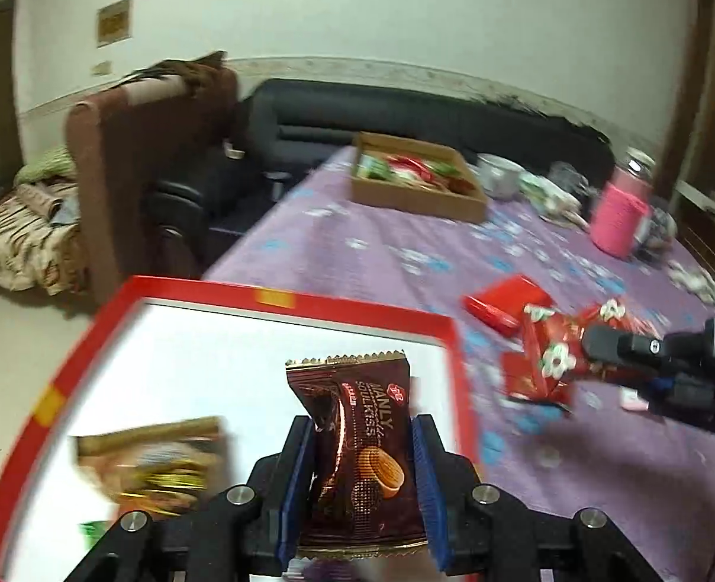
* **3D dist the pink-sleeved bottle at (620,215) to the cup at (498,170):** 22 cm.
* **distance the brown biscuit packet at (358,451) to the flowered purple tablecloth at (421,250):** 33 cm.
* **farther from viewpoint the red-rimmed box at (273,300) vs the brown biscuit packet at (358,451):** The red-rimmed box.
